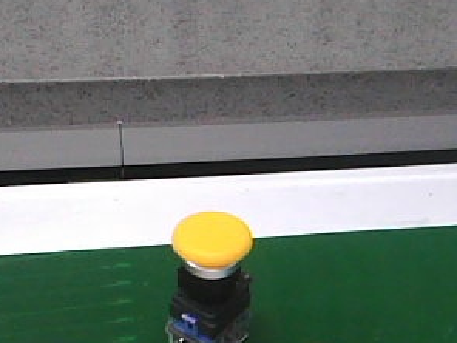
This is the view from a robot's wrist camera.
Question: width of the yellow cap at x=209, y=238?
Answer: ~0.037 metres

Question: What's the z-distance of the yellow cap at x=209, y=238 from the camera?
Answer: ~0.353 metres

